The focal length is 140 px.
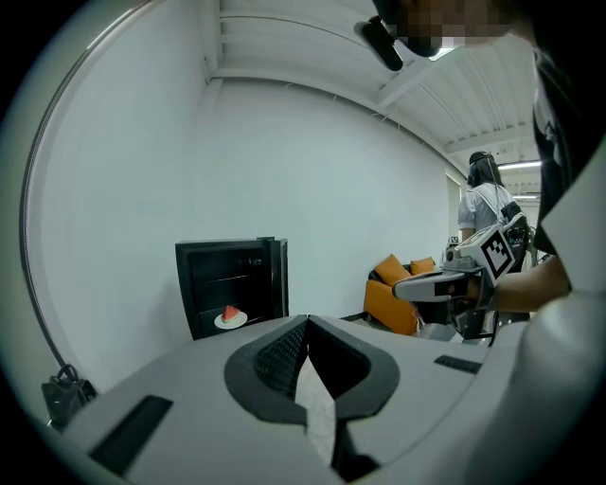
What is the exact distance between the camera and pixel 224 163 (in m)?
1.04

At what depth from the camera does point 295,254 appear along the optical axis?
4.217 feet

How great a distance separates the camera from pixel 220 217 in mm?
1066

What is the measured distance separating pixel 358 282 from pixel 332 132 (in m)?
1.70

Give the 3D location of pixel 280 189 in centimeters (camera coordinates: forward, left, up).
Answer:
(120.3, 21.7, 45.3)

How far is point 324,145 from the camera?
4.247 ft

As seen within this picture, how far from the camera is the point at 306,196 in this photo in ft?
4.19

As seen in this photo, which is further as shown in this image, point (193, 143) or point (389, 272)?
point (389, 272)

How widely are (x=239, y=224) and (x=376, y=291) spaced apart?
1526 mm

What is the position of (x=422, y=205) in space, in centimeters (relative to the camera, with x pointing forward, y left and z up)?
(183.8, -184.1, 57.0)

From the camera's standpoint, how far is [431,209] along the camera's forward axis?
76.06 inches

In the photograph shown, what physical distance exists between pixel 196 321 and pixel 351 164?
1764 millimetres

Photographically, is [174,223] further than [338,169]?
No

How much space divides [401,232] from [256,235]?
178.5 centimetres

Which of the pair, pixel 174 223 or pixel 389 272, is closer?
pixel 174 223

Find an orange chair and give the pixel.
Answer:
(392,297)

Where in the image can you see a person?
[488, 205]

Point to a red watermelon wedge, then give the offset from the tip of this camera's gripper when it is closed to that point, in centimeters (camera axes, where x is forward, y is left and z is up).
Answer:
(229, 318), offset (46.4, 36.2, -30.9)

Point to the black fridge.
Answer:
(233,283)

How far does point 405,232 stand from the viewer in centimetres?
172.2

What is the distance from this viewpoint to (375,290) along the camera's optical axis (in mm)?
1441
